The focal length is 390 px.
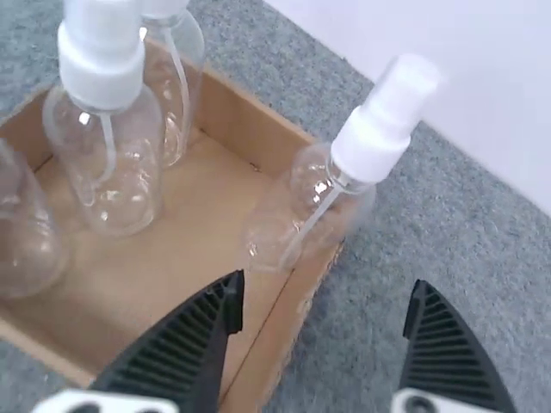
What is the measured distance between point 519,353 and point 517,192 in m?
0.132

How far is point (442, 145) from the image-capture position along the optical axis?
32.1cm

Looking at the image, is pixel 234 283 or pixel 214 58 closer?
pixel 234 283

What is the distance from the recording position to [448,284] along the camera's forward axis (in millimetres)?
270

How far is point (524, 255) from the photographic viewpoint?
0.995 ft

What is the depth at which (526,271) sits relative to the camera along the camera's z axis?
0.298 meters

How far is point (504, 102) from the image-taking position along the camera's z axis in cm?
29.6

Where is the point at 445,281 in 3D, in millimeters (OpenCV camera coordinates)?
(112, 52, 270)

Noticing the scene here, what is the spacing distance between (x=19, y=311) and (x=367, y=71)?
0.292m

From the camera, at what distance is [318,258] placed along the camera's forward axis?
201 millimetres

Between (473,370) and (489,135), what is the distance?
0.914 feet

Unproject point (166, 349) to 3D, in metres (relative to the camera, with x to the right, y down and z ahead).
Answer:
(-0.028, 0.034, 0.092)

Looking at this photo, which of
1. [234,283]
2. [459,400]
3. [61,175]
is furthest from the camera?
[61,175]

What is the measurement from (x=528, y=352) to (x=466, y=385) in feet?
0.802

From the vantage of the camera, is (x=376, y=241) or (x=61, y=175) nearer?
(x=61, y=175)

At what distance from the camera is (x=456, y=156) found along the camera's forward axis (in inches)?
12.64

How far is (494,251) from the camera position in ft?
0.964

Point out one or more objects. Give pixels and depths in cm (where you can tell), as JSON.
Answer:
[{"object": "cardboard box", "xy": [293, 293], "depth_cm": 20.8}, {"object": "clear bottle", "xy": [301, 202]}]
